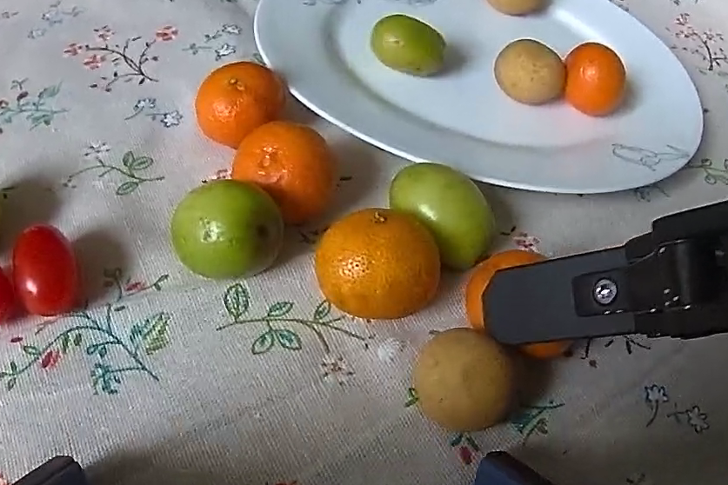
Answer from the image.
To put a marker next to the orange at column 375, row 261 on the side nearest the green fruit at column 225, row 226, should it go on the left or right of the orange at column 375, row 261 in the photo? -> left
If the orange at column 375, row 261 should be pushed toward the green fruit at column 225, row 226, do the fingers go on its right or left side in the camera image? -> right
